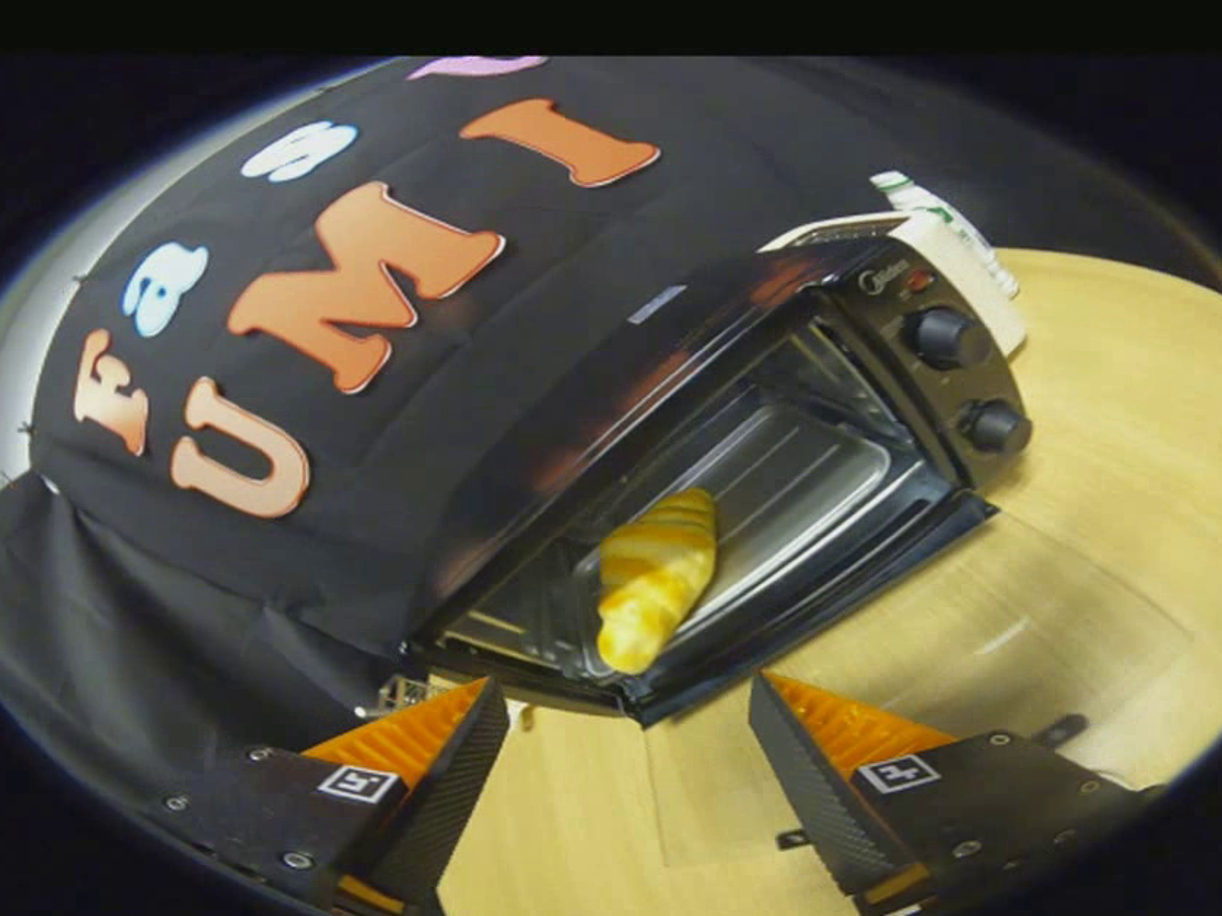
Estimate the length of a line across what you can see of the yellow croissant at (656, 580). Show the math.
Actual span ≈ 6.6 cm
Endpoints: (601, 579), (710, 582)
Span in pixels = √((710 − 601)² + (582 − 579)²) = 109 px
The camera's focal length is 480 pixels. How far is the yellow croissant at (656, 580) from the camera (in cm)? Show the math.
Depth = focal length × actual span ÷ span in pixels = 480 × 6.6 ÷ 109 = 29.1 cm
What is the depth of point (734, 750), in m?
0.274
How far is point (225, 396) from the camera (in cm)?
57.8
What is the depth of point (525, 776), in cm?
41.7
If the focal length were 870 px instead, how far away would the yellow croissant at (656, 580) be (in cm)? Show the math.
Depth = focal length × actual span ÷ span in pixels = 870 × 6.6 ÷ 109 = 52.7 cm
